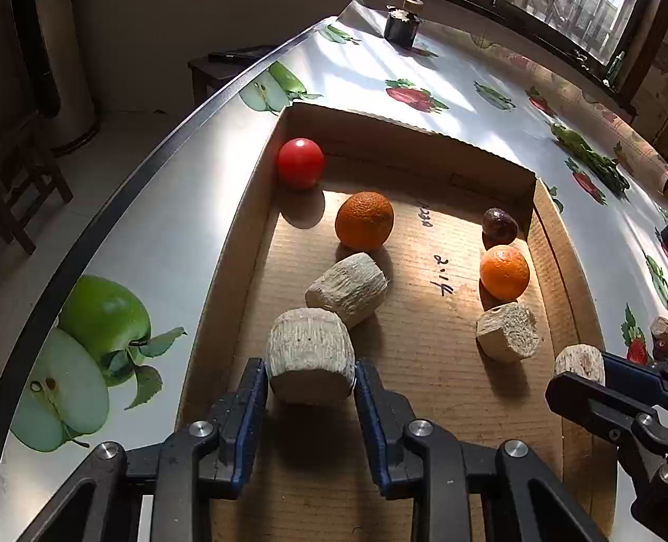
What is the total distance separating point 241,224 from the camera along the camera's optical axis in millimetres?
142

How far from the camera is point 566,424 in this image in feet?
0.46

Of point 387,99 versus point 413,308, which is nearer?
point 413,308

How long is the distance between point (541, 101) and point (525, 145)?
0.979 ft

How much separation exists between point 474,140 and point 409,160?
13.2 centimetres

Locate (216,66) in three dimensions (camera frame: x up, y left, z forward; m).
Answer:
(0.704, 0.384, 0.885)

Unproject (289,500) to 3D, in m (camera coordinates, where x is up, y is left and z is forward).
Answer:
(-0.094, 0.017, 0.106)

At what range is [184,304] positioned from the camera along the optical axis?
145 millimetres

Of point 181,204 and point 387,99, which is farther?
point 387,99

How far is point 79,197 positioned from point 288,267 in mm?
1452

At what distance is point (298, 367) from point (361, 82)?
0.33 metres

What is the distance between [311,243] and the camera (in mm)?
178

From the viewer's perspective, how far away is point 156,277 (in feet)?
0.46

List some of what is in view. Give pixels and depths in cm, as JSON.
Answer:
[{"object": "red tomato", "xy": [300, 163], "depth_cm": 18.1}, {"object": "shallow cardboard tray", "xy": [417, 137], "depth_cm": 20.8}, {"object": "cob chunk", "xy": [311, 363], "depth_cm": 10.7}, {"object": "dark jar", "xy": [402, 24], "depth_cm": 43.3}, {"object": "dark fruit", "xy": [500, 227], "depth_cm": 19.7}]

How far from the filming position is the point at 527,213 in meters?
0.23

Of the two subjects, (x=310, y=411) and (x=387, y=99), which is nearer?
(x=310, y=411)

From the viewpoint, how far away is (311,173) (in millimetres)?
186

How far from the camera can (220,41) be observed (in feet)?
3.52
